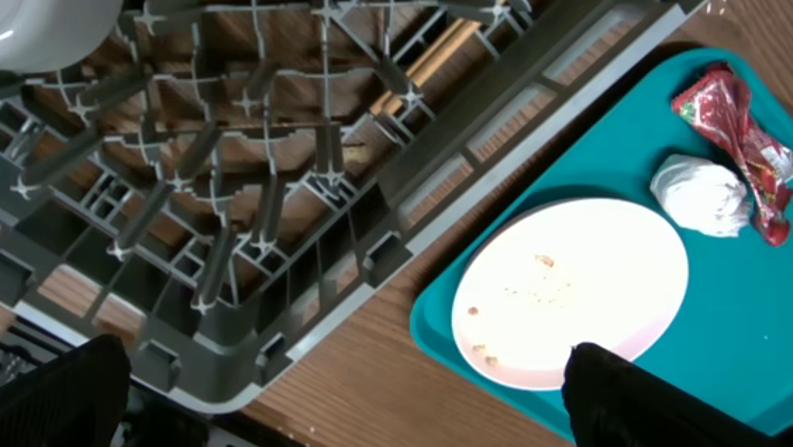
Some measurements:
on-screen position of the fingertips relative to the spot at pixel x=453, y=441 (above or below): above
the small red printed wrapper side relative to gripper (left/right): right
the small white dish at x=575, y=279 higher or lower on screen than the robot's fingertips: higher
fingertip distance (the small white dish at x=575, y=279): 330 mm
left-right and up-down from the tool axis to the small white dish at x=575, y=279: right: 182 mm; down: 149 mm
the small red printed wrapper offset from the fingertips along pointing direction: 228 mm
